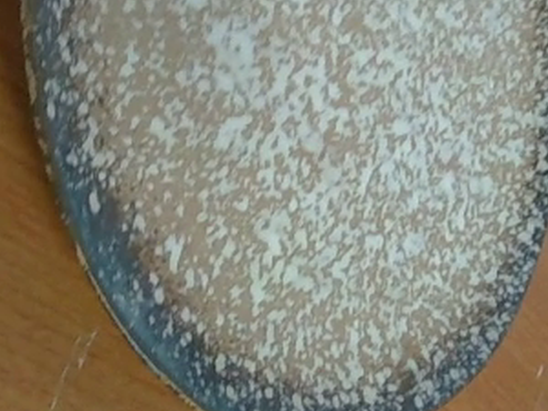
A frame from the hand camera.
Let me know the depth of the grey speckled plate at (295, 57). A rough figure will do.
The depth is 23 cm.
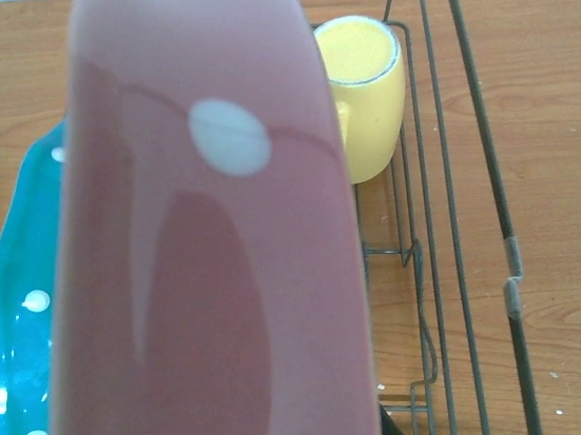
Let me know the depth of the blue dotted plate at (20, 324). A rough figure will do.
The depth is 13 cm.
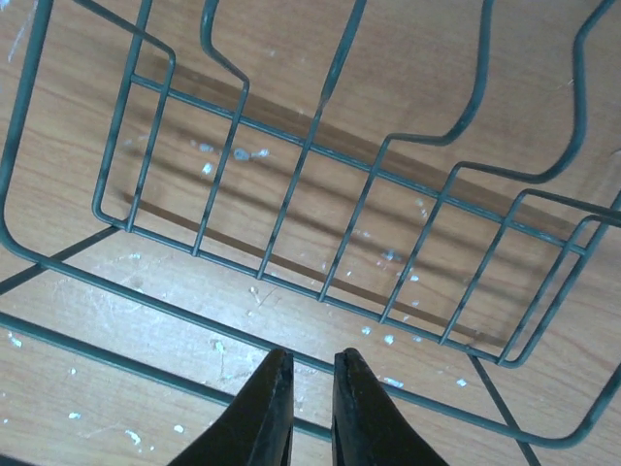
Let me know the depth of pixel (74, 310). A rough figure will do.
The depth is 19 cm.
